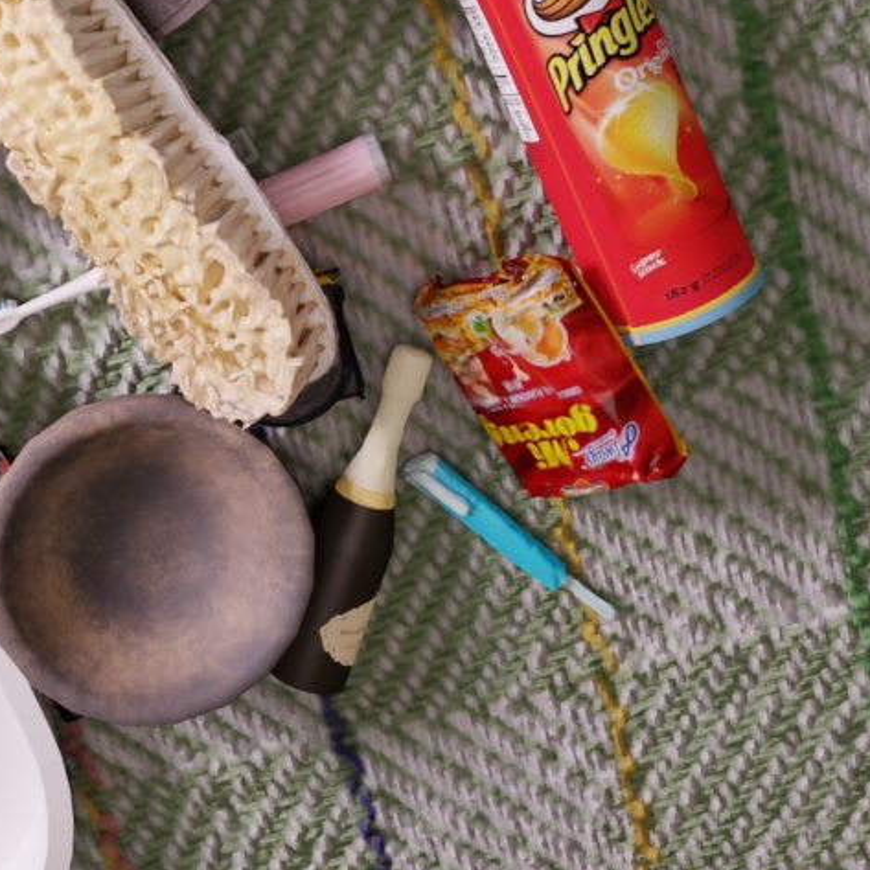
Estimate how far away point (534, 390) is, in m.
0.795
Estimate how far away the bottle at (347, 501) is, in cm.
85.5
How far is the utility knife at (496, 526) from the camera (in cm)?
87.6
